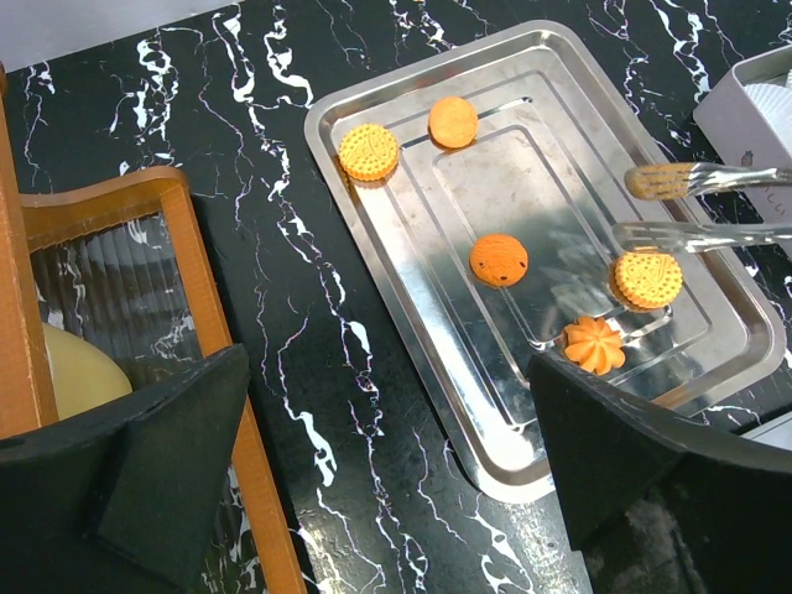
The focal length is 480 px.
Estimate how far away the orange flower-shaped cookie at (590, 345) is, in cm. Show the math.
Actual size ≈ 3.8 cm
Edges: (567, 345), (620, 345)
Apparent size = 620 - 567 = 53 px
Depth = focal length · actual size / apparent size = 480 · 3.8 / 53 = 34.4 cm
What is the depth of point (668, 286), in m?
0.35
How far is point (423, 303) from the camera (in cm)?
36.2
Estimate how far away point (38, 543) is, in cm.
6.2
